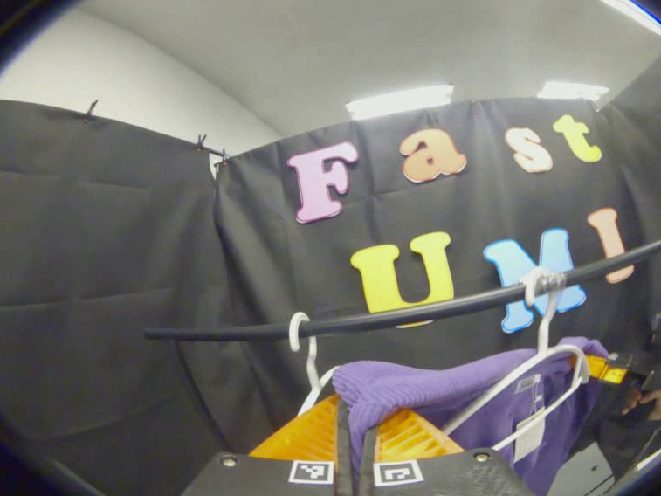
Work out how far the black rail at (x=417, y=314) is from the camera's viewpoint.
From where the picture was taken, the black rail at (x=417, y=314) is about 23.8 cm away.
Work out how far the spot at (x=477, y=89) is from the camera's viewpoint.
From where the picture was taken, the spot at (x=477, y=89) is about 204.1 cm away.
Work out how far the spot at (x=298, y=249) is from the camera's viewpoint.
From where the picture was taken, the spot at (x=298, y=249) is about 101.6 cm away.
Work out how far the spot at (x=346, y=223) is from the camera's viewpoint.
From where the picture was taken, the spot at (x=346, y=223) is about 98.4 cm away.
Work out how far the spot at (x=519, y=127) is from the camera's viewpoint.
From where the picture was taken, the spot at (x=519, y=127) is about 79.9 cm away.
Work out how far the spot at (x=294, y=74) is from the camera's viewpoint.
From where the picture was taken, the spot at (x=294, y=74) is about 193.6 cm away.
